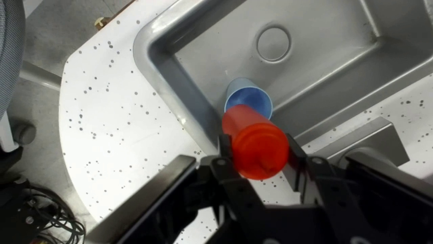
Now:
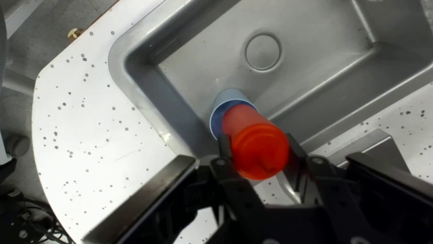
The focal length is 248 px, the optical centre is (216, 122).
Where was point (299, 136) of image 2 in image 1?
[305, 124]
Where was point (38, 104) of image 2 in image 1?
[65, 88]
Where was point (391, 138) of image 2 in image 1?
[392, 125]
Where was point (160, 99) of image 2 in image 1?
[178, 86]
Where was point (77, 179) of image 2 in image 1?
[99, 159]
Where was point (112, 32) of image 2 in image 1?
[137, 21]
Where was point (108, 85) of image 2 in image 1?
[132, 71]
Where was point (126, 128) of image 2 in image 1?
[147, 112]
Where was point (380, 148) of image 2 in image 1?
[381, 134]
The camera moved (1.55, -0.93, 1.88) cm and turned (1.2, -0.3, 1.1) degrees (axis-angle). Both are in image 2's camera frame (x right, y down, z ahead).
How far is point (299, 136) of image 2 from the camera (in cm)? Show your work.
Same point in image 1: (305, 124)
Lens distortion: small
With the camera's turn undone = (305, 124) rotated by (-1.2, 0.3, -1.1) degrees = (307, 127)
Shift in y = 127 − 136 = -9 px, too small to triangulate
Estimated depth ≈ 24.6 cm
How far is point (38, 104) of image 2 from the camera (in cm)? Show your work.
Same point in image 1: (65, 88)
Lens distortion: small
With the camera's turn undone = (65, 88) rotated by (-1.2, 0.3, -1.1) degrees = (67, 96)
Shift in x = 67 − 38 = 29 px
Pixels from centre = 67 − 216 = -149 px
Depth = (focal length × move right − pixels from centre × move ahead) ÷ shift = (248 × 1.55 − (-149) × 1.88) ÷ 29 = (384.4 − (-280.12)) ÷ 29 = 664.52 ÷ 29 = 22.9 cm
